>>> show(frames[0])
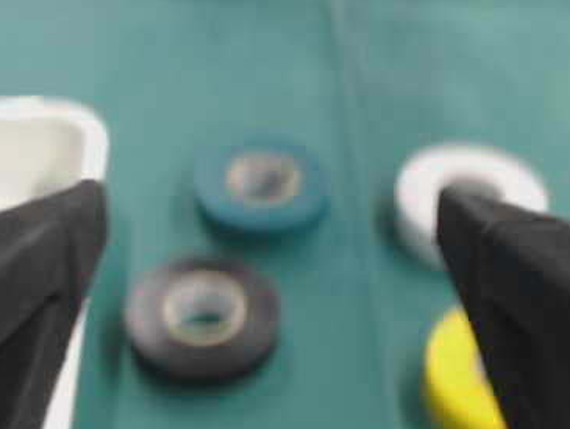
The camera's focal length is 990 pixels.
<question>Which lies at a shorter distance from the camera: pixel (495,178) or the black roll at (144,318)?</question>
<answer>black roll at (144,318)</answer>
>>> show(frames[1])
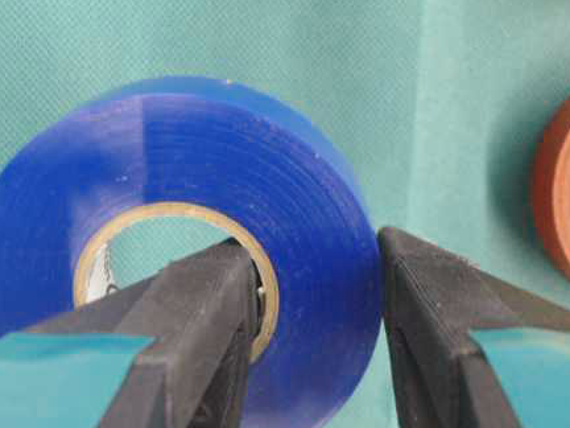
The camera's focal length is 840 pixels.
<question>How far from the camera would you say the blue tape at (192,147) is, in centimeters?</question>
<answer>13.5</answer>
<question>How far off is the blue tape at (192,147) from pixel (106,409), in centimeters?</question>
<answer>6.2</answer>
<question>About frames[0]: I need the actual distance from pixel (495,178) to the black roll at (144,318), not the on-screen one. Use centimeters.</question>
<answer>20.8</answer>
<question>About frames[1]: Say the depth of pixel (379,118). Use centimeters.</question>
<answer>23.7</answer>
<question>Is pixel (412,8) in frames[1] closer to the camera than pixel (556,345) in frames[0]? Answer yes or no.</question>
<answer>No</answer>
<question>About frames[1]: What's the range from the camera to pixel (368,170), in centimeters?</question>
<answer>23.9</answer>
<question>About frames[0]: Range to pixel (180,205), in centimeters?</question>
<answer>53.1</answer>
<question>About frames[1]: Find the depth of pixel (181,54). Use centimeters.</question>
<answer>23.0</answer>
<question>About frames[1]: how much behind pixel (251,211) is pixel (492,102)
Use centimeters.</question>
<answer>10.1</answer>
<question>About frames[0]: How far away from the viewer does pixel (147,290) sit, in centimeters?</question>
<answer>46.4</answer>
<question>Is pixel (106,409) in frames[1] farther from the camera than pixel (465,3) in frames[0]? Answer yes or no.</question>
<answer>No</answer>
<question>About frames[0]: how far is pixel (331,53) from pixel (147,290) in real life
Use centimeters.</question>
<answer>25.7</answer>
